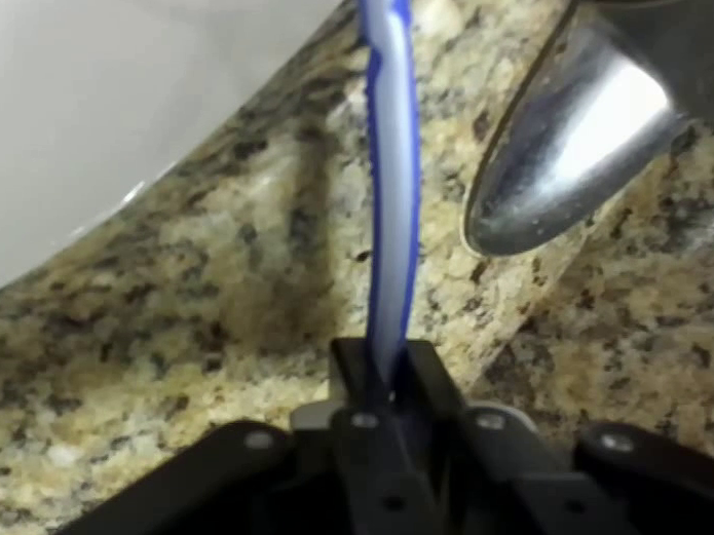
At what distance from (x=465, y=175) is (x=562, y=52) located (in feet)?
0.109

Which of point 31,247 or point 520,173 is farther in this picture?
point 520,173

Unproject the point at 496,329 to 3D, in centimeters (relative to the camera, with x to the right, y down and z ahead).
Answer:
(4.1, 1.9, 23.4)

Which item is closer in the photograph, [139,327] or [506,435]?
[506,435]

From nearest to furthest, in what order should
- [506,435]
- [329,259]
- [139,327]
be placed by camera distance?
[506,435] < [139,327] < [329,259]

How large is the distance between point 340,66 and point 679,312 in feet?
0.405

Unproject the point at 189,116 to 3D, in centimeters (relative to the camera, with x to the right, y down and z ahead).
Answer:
(-3.3, -3.0, 14.8)

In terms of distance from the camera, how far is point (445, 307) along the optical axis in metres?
0.212

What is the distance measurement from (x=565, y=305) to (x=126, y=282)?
0.460 ft

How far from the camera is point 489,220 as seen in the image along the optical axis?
19.5cm

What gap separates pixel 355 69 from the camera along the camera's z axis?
0.506 ft

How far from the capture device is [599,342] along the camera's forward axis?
0.750ft

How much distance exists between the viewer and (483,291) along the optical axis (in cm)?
21.9

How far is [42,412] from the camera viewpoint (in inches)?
5.85

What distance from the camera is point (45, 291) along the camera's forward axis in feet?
0.466

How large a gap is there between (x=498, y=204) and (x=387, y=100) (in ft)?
0.211

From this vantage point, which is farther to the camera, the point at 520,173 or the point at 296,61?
the point at 520,173

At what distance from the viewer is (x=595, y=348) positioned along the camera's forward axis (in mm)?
229

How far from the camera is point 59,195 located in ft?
0.460

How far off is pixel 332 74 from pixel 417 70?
0.018m

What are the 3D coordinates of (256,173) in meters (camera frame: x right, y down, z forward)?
(-0.020, -0.019, 0.152)

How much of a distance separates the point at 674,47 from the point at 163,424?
13.6cm

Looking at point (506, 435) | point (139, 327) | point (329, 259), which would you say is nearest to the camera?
point (506, 435)
